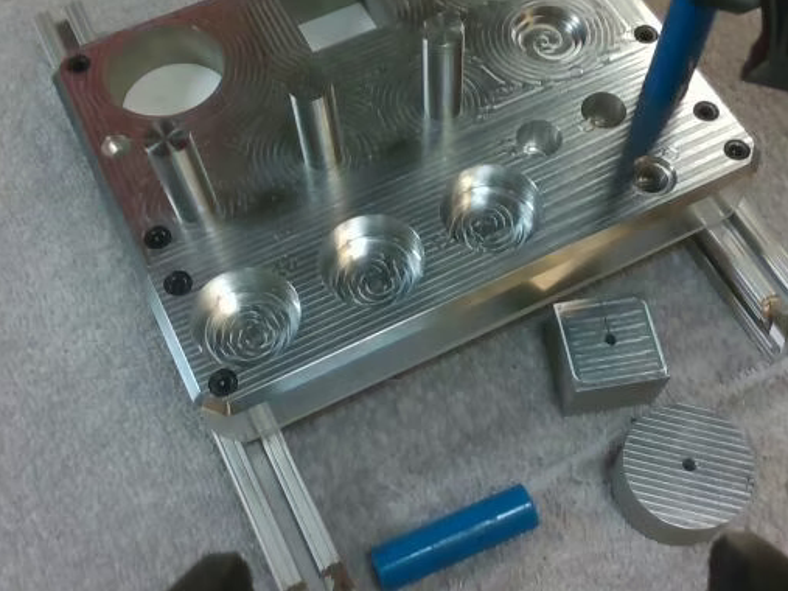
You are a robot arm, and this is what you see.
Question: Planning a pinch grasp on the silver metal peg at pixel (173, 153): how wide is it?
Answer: 0.7 inches

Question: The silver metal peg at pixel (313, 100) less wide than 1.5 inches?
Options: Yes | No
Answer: Yes

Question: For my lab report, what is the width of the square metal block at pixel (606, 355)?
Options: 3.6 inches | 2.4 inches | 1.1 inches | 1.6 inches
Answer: 1.6 inches

